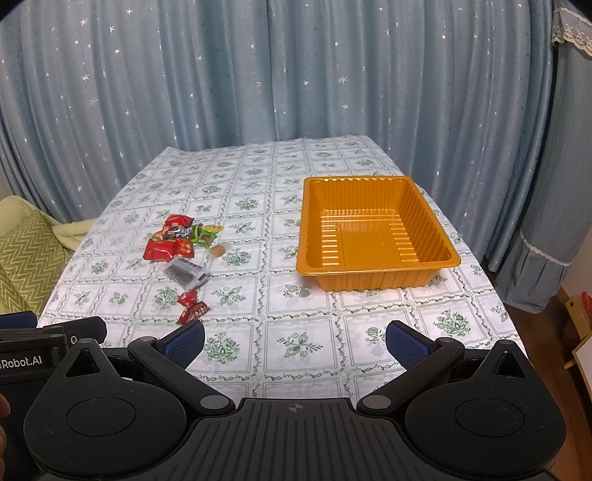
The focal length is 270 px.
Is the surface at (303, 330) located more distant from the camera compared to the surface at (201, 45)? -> No.
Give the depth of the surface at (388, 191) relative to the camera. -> 51.7 cm.
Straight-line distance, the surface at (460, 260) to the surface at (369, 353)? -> 16.5 cm.
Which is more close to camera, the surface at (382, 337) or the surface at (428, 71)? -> The surface at (382, 337).
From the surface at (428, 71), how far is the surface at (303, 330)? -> 102.7 cm.
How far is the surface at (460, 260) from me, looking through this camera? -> 31.1 cm.
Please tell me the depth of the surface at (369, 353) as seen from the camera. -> 30.4 cm.
